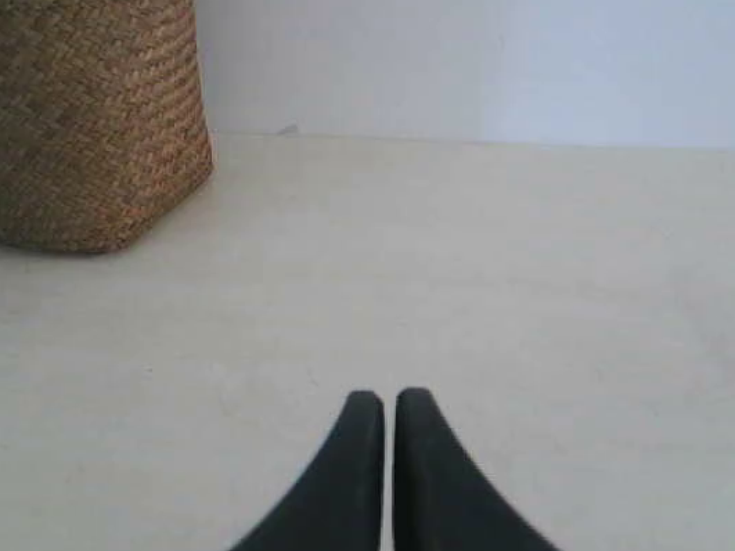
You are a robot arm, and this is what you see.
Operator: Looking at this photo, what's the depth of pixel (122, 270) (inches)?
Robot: 20.1 inches.
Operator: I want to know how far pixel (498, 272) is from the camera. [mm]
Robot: 486 millimetres.
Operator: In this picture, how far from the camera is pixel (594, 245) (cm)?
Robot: 50.9 centimetres.
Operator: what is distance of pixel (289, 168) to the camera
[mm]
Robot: 649 millimetres.
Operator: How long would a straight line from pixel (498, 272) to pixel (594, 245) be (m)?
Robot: 0.083 metres.
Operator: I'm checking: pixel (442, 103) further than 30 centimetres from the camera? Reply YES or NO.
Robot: YES.
